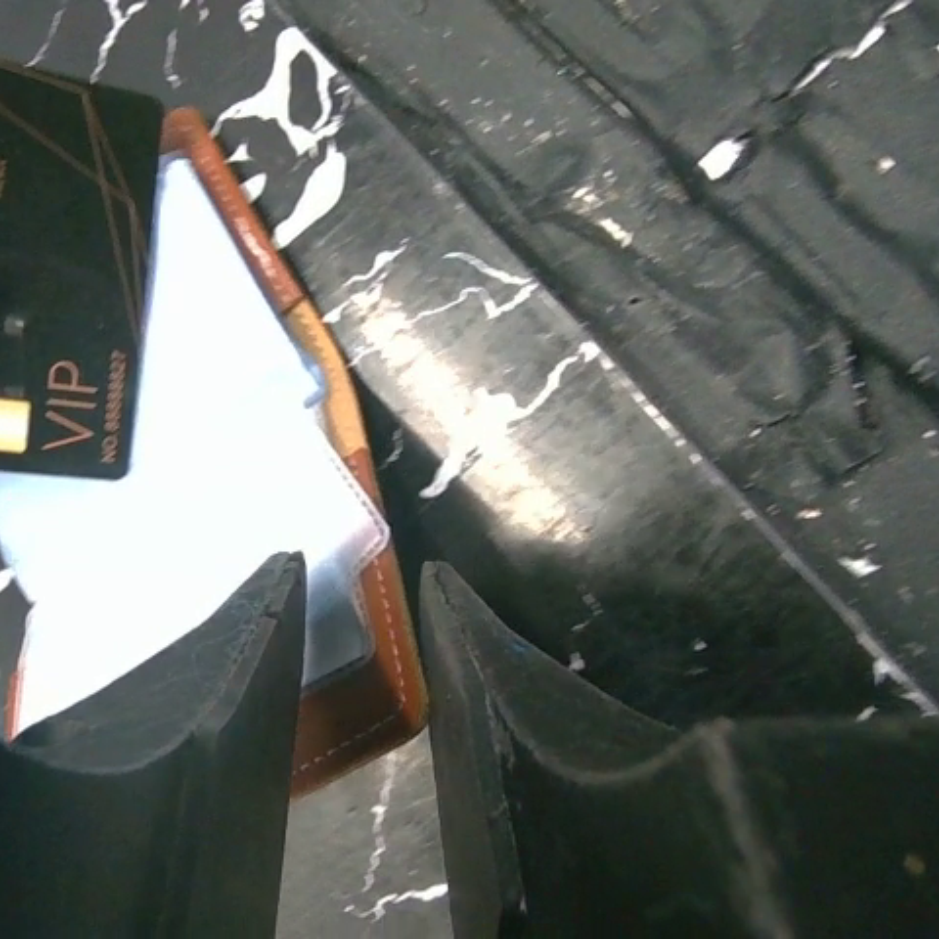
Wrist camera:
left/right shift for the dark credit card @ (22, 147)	0.070 m to the left.
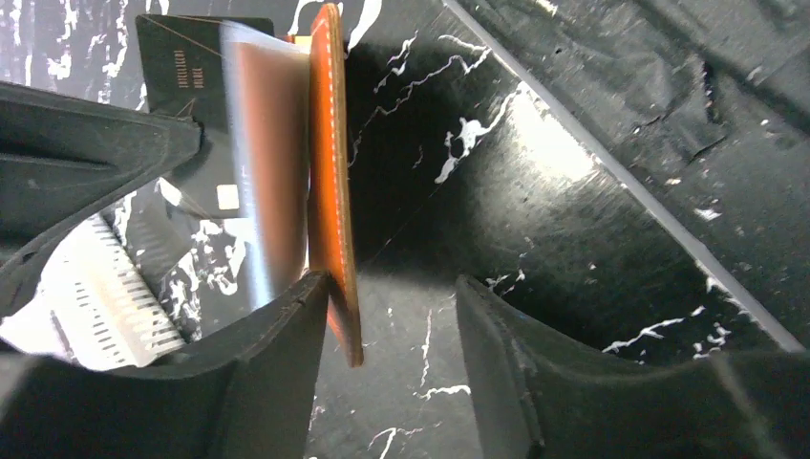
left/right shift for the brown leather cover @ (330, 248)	0.020 m to the left.
